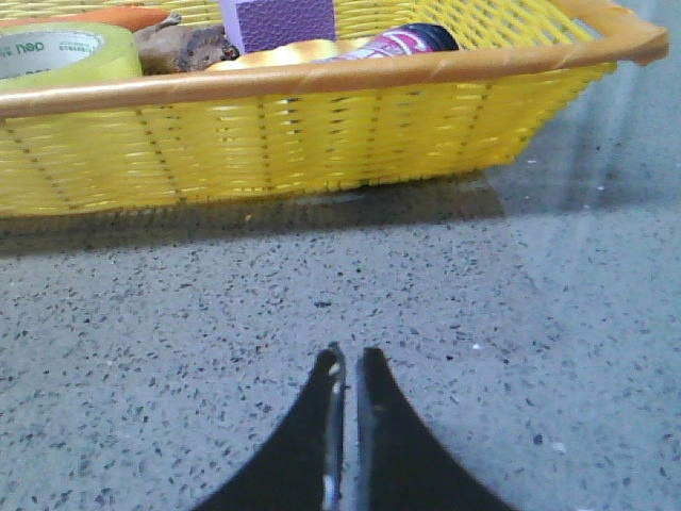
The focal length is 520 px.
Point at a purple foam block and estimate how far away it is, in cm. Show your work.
Position in the image: (259, 26)
Edges: (225, 26), (334, 26)
Size in pixels = 334 - 225 = 109 px
Actual size ≈ 6.9 cm
Distance from the camera = focal length · actual size / size in pixels = 520 · 6.9 / 109 = 32.9 cm
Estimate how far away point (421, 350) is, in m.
0.172
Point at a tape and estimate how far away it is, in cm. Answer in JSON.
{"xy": [44, 53], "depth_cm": 29.6}
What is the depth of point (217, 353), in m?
0.174
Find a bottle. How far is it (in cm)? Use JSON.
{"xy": [415, 37], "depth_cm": 24.8}
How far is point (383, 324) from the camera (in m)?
0.182
